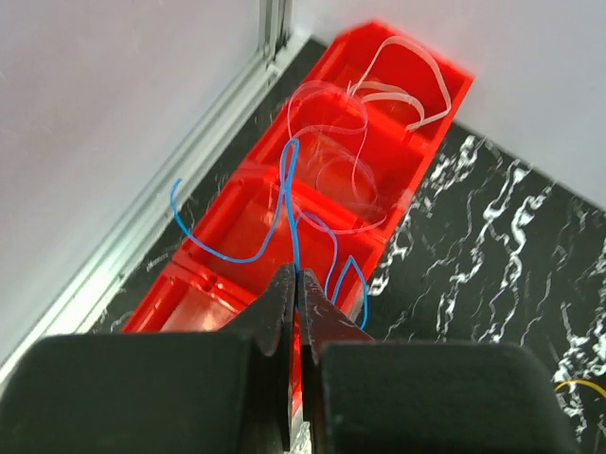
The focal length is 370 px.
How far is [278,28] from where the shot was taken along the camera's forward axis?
1.667ft

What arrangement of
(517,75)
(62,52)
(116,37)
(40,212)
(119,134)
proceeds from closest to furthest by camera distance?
(62,52)
(116,37)
(40,212)
(119,134)
(517,75)

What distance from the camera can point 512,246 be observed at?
1.544 feet

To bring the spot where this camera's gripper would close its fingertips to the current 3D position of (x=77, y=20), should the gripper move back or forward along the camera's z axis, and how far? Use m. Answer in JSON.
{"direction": "forward", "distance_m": 0.105}

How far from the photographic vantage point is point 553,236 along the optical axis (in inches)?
18.98

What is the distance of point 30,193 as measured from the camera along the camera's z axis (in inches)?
11.79

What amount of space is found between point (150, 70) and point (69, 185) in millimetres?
132

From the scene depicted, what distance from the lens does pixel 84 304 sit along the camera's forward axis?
1.322ft

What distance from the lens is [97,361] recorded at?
3.2cm

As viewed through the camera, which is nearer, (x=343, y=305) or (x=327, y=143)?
(x=343, y=305)

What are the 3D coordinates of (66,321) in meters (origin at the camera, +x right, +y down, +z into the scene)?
(-0.257, 0.098, 0.395)

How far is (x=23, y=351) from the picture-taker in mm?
380

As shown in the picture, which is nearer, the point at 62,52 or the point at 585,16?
the point at 62,52

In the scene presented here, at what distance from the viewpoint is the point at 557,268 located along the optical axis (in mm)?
470

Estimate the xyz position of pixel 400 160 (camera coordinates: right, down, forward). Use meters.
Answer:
(0.109, -0.080, 0.421)

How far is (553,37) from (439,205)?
0.679 ft

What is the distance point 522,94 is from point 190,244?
410 mm

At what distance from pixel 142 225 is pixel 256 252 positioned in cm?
14.3

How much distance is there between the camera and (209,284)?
332 millimetres

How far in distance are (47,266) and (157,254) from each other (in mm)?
105

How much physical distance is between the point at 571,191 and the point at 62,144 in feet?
1.981

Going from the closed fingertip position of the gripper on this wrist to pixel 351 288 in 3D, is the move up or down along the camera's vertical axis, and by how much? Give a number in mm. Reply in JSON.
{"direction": "down", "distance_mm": 35}

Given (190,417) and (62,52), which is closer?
(190,417)

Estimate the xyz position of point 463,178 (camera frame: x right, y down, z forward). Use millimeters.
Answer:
(211, -69, 488)

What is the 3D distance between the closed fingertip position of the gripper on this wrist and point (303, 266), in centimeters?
27.7

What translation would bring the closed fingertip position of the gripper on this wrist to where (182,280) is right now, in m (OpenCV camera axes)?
(-0.113, 0.028, 0.196)

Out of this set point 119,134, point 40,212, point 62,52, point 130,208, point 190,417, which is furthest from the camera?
point 130,208
